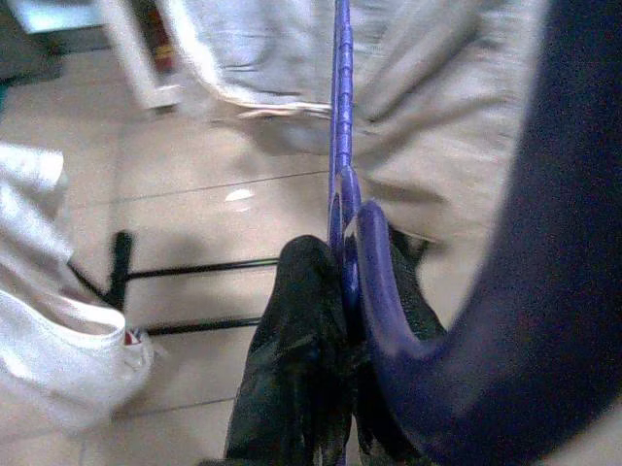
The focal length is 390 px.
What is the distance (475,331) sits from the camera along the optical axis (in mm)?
61

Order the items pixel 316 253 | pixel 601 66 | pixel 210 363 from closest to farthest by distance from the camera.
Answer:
pixel 601 66, pixel 316 253, pixel 210 363

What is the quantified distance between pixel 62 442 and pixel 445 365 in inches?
37.12

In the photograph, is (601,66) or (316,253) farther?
(316,253)

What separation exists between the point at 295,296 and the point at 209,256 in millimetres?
855

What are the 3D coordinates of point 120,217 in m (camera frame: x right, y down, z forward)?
(-0.467, -0.026, 0.965)

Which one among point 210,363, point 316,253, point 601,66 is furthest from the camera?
point 210,363

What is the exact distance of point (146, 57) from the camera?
3.283 ft

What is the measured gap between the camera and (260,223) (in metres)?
0.92

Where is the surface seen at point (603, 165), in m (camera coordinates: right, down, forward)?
(0.039, -0.008, 0.052)

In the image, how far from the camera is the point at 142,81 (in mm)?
1042

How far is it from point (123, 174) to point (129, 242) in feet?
0.71

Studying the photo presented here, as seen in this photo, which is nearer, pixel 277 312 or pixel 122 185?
pixel 277 312

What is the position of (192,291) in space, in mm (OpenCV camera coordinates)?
(-259, 138, 860)

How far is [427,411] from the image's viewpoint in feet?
0.20

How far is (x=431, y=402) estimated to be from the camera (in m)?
0.06

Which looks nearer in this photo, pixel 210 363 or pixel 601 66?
pixel 601 66

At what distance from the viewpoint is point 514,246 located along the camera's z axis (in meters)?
0.06

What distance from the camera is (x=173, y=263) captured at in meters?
0.89

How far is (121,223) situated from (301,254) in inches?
39.04

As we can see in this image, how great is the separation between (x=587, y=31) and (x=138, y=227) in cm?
100.1

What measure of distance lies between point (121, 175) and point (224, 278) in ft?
1.42

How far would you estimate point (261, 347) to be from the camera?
62 millimetres
